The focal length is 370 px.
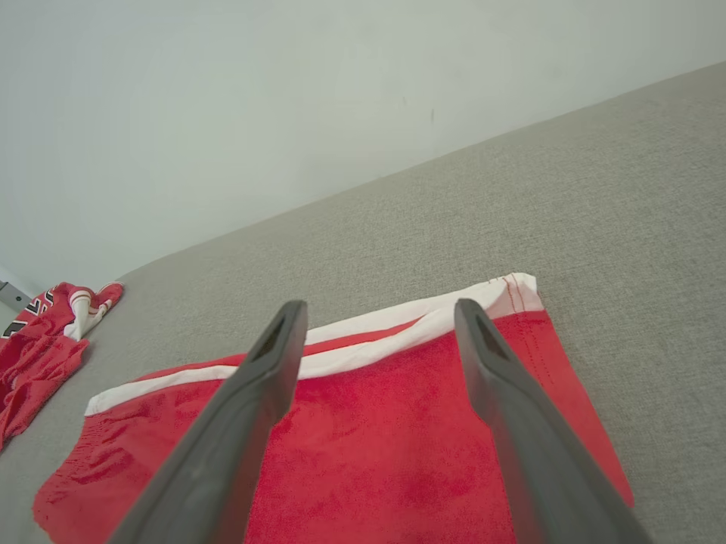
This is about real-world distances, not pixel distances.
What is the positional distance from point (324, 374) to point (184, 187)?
0.60 m

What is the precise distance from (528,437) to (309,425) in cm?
17.2

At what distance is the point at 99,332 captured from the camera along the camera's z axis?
18.63 inches

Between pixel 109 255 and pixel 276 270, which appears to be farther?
pixel 109 255

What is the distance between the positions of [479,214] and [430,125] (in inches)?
12.52

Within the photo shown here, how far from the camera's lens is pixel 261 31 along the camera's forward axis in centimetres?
50.9

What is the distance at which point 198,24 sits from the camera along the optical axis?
0.51 m

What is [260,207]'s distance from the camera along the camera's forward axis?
2.314 ft

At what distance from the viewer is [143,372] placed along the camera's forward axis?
0.35 metres

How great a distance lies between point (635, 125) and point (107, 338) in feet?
1.94

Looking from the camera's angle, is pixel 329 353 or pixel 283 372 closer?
pixel 283 372

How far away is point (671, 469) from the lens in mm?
143

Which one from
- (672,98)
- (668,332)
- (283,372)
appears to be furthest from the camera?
(672,98)

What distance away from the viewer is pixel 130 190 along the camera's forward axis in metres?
0.72

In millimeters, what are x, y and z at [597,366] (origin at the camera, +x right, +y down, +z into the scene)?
(119, 48, 180)

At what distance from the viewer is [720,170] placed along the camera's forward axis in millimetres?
227

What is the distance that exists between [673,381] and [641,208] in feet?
0.41

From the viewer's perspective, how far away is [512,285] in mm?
192

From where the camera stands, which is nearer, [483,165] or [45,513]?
[45,513]

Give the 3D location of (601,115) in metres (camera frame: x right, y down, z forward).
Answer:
(0.233, -0.153, 0.342)

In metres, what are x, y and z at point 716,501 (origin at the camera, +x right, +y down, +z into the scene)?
(0.139, 0.091, 0.130)

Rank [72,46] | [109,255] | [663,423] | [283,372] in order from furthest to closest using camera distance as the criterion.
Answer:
[109,255], [72,46], [663,423], [283,372]

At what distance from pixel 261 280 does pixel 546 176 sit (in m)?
0.28
